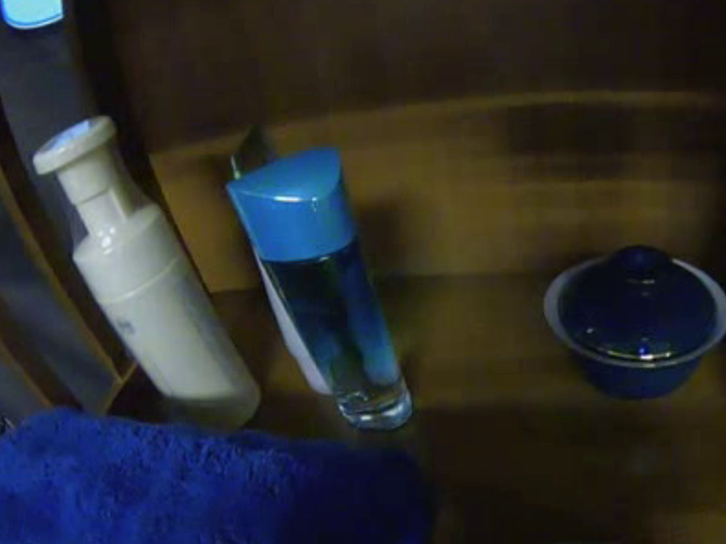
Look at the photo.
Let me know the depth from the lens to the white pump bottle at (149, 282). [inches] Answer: 9.6 in
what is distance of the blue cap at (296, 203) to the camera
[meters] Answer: 0.192 m
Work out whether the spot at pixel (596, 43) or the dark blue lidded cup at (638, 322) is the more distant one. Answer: the spot at pixel (596, 43)
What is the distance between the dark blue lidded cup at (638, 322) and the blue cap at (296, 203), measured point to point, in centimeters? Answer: 13.3 cm
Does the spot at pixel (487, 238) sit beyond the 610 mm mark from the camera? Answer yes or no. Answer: no
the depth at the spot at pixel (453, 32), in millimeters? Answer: 260 mm
